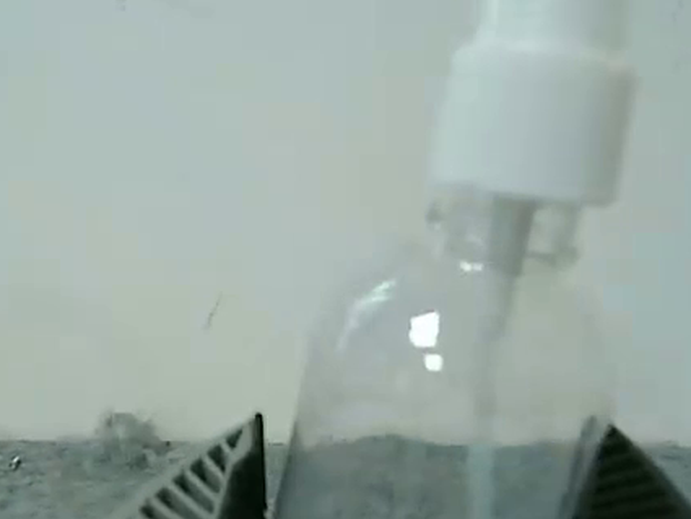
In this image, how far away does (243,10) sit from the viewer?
22.2cm

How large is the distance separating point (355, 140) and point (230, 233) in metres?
0.050

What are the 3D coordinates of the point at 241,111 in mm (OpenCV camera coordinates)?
(-32, -45, 230)

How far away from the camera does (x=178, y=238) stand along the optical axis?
24.1cm

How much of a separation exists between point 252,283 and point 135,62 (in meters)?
0.077

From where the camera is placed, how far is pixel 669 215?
0.764 feet

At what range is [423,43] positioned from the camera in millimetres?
225

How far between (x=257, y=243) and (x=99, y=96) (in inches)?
2.58

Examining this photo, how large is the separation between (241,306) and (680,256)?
142 millimetres

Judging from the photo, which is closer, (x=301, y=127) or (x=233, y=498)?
(x=233, y=498)

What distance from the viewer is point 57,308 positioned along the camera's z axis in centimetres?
24.7

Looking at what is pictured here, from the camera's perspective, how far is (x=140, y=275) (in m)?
0.244

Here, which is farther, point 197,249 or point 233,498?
point 197,249

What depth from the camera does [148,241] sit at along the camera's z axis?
0.791ft

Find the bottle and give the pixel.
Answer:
(436,474)

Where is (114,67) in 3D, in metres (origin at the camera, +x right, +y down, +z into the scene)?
(-0.070, -0.058, 0.227)

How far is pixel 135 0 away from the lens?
22.2 cm
